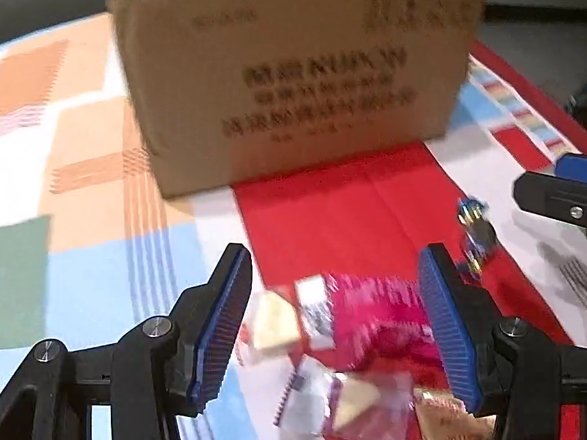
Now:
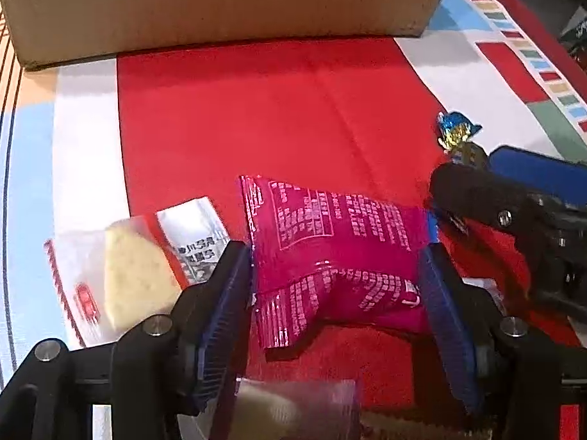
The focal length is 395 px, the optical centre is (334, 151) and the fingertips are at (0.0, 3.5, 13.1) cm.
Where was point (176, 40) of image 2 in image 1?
[272, 170]
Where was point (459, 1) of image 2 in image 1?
[476, 94]
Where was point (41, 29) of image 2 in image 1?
[179, 174]
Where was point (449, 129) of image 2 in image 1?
[467, 210]
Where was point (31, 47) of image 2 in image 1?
[171, 185]
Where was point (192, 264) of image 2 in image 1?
[311, 318]
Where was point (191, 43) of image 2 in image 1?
[282, 171]
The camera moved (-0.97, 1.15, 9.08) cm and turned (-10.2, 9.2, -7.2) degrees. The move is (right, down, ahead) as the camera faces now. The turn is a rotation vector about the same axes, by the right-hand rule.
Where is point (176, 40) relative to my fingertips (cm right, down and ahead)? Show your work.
In image 1: (272, 170)
Lens distortion: too large to triangulate
Estimated depth ~ 17.4 cm
Right of the camera ~ -7.6 cm
Down from the camera ~ -5.4 cm
Offset = (right, down, depth) - fingertips = (-7.6, -5.4, 17.4) - (0.0, 3.5, 13.1) = (-7.6, -8.9, 4.3) cm
Would closing now pinch that exact spot? no
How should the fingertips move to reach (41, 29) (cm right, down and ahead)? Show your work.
In image 1: (179, 174)
Lens distortion: too large to triangulate
Estimated depth ~ 13.2 cm
Right of the camera ~ -12.9 cm
Down from the camera ~ -5.4 cm
Offset = (right, down, depth) - fingertips = (-12.9, -5.4, 13.2) - (0.0, 3.5, 13.1) = (-12.9, -8.9, 0.1) cm
Would closing now pinch that exact spot? no
